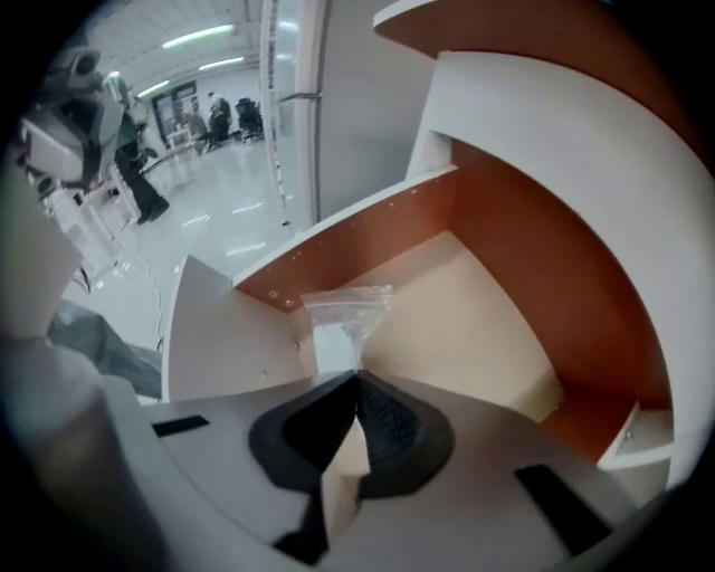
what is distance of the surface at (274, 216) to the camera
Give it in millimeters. The surface at (274, 216) sits about 968 mm away.
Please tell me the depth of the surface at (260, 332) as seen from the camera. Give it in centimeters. About 16.4 cm from the camera.
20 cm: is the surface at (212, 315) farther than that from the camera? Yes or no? No
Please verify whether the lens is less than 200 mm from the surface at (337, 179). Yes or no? No
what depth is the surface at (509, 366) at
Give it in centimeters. The surface at (509, 366) sits about 14.8 cm away.
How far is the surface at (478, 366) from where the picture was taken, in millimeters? About 160 mm.
